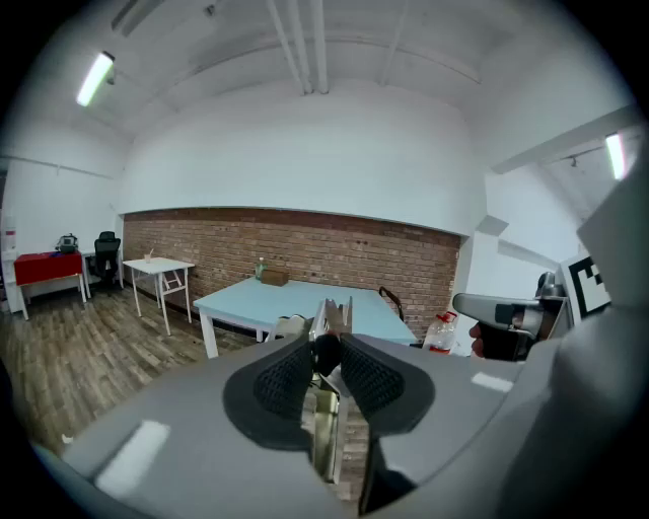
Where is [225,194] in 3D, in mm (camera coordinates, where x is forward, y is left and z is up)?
(1285, 966, 644)

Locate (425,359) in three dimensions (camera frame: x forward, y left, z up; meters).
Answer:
(0.057, -0.048, -0.048)

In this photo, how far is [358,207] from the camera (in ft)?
4.01

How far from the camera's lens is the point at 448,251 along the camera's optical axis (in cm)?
133.6

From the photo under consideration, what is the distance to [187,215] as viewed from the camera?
1.48 m

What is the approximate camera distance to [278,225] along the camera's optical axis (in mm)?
1418

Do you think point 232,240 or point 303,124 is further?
point 232,240

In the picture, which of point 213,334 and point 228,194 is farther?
point 228,194

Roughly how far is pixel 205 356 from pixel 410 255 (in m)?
2.19

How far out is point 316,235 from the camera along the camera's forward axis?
140.5cm

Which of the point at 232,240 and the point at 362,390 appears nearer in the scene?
the point at 362,390

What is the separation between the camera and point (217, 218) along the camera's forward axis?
145.6 cm

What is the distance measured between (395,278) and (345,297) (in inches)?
23.56

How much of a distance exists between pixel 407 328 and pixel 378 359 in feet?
2.73

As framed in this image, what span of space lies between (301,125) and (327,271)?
1.43 metres

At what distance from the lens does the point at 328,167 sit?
120.1 cm

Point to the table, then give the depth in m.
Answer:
(294, 299), 0.994 m

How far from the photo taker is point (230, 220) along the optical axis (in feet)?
4.75
